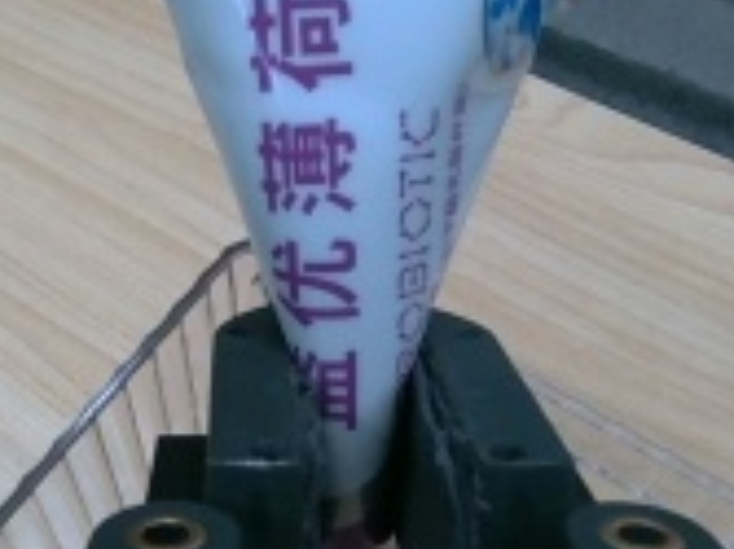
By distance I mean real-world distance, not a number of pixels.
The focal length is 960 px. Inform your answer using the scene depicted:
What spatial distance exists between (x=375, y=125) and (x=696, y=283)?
0.243m

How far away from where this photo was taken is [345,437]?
90mm

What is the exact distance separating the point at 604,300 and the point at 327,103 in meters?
0.228

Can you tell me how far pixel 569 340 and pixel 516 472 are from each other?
206 mm

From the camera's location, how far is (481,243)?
0.980ft

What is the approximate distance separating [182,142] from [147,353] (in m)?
0.197

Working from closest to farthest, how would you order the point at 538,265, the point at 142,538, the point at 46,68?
the point at 142,538, the point at 538,265, the point at 46,68

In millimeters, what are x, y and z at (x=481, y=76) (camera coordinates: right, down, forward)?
(8, -15, 74)

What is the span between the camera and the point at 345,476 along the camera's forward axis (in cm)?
9.2

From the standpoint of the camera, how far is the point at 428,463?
8.5 centimetres

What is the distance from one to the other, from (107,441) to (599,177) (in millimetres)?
230

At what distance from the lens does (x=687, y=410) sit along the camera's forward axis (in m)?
0.266

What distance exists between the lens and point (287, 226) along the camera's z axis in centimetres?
7.8

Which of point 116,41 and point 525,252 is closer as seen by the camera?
point 525,252

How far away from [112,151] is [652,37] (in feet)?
3.910

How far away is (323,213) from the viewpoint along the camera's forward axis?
0.077 m

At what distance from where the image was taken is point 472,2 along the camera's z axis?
0.070 m

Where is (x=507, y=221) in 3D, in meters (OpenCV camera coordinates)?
(0.043, -0.016, 0.305)

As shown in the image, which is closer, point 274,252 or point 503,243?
point 274,252

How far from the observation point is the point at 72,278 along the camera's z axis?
0.896 feet

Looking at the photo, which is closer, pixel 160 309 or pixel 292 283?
pixel 292 283

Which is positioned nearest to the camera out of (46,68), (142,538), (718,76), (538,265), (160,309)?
(142,538)

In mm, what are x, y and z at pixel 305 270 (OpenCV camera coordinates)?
(-5, 0, 81)
